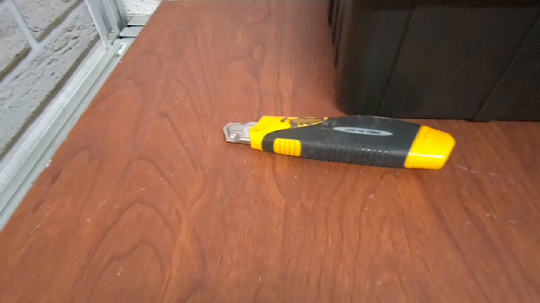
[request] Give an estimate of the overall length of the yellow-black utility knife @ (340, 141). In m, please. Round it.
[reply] Approximately 0.13 metres.
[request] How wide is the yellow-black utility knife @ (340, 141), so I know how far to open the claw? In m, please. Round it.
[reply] Best guess: 0.03 metres.
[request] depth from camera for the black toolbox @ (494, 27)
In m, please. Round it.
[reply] 0.17 metres, roughly.
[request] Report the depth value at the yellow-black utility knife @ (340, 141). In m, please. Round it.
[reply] Roughly 0.20 metres.
